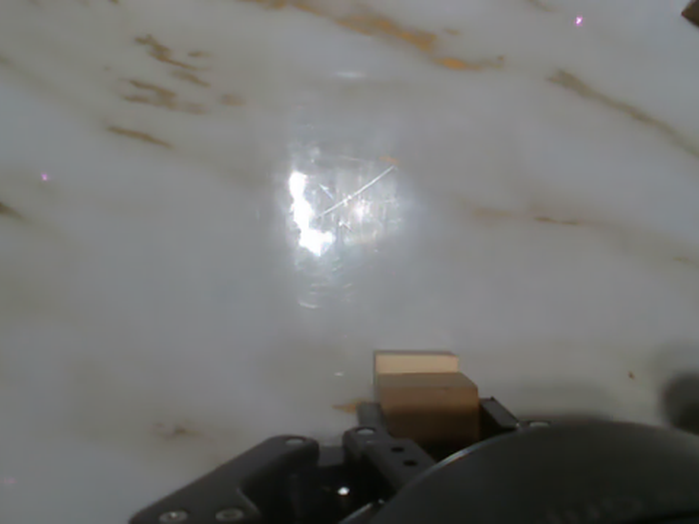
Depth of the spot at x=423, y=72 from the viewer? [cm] 27.3
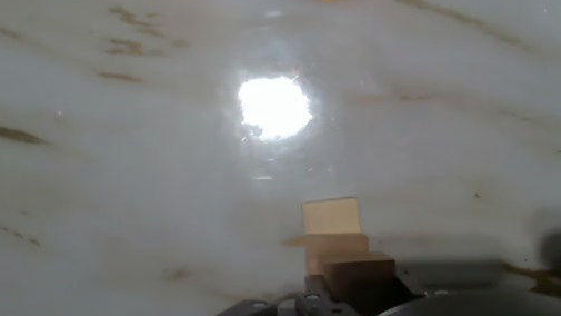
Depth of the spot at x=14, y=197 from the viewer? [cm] 30.8
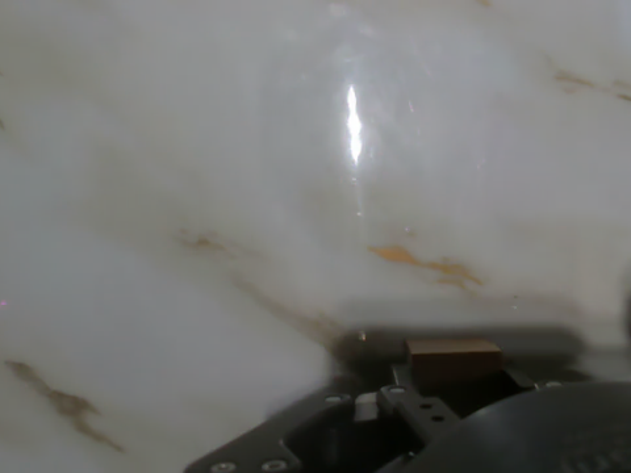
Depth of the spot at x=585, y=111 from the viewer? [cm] 21.9
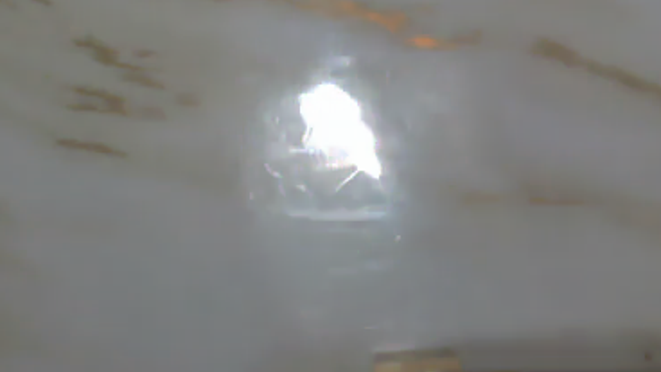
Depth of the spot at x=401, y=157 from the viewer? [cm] 30.4
